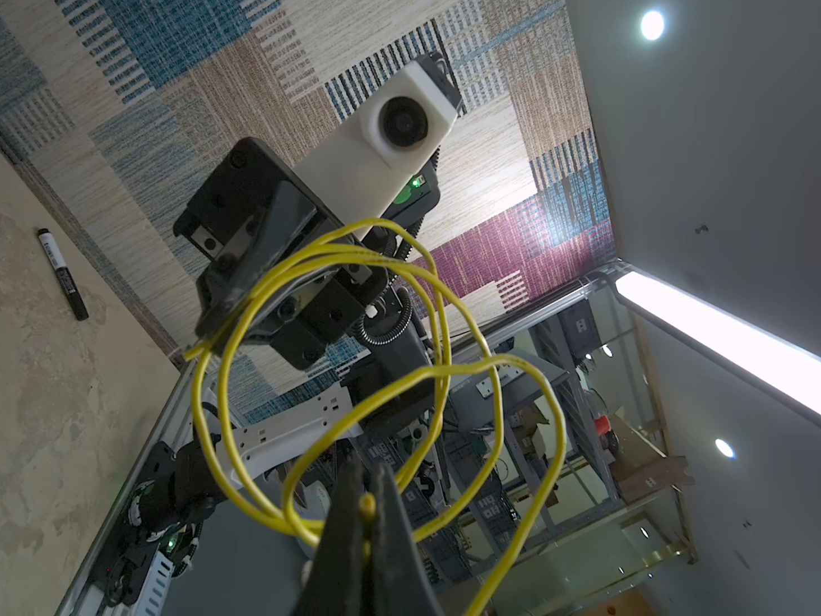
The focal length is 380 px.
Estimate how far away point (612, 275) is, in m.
0.824
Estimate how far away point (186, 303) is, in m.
0.772
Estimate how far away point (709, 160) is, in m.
0.769
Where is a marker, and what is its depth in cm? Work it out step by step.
Pixel: (46, 239)
Endpoints: (41, 228), (84, 319)
Span in pixels = sqrt((84 - 41)^2 + (319 - 228)^2) = 101 px
Real span: about 14.8 cm
Distance from the camera = focal length * real span / span in pixels = 380 * 14.8 / 101 = 55.7 cm
